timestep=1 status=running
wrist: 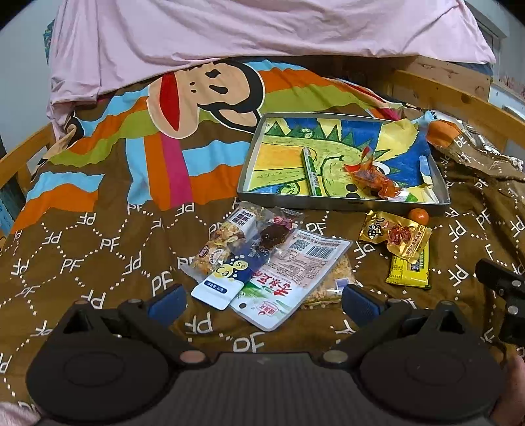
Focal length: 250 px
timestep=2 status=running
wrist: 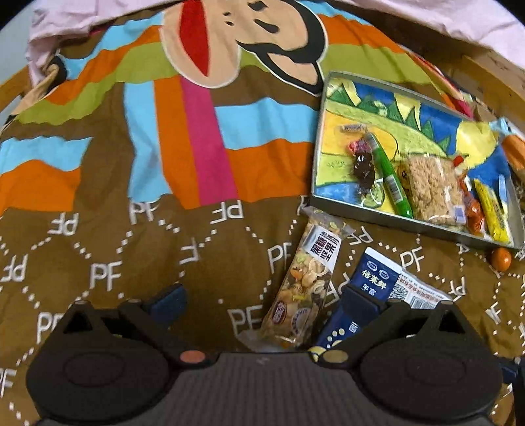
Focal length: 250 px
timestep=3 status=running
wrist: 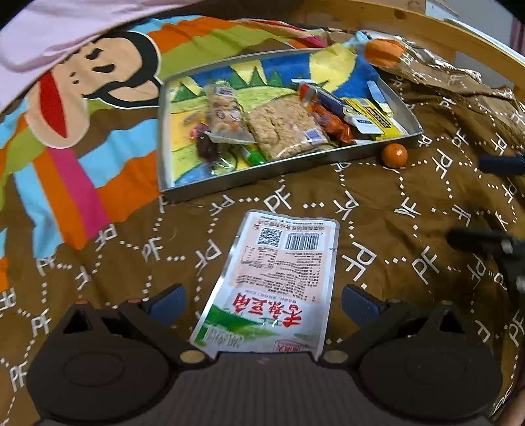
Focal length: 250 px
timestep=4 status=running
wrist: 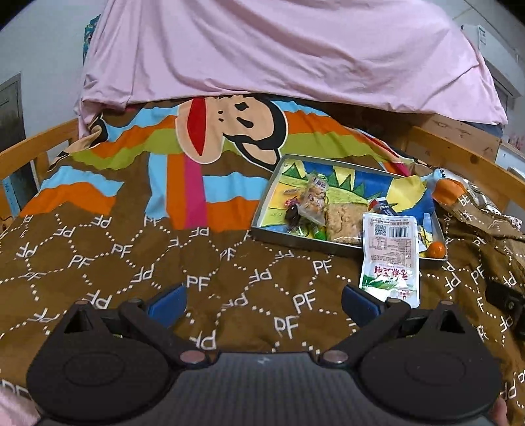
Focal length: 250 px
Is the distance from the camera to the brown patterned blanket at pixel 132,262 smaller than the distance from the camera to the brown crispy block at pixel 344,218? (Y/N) Y.
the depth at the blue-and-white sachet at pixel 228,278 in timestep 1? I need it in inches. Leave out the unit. 10.0
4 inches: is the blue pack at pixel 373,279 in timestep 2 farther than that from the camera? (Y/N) Y.
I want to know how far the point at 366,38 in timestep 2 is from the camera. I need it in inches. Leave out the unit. 13.1
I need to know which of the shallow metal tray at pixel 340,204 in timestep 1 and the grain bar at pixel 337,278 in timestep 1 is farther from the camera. shallow metal tray
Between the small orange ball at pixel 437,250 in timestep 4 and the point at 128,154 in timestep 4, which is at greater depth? point at 128,154 in timestep 4
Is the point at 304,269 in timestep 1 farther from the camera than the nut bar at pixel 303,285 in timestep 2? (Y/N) Y.
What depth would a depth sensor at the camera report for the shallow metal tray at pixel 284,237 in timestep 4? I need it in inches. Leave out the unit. 15.5
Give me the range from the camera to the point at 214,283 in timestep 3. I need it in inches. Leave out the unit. 8.1
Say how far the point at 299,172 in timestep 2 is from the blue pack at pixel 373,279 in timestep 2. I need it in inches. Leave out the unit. 5.6
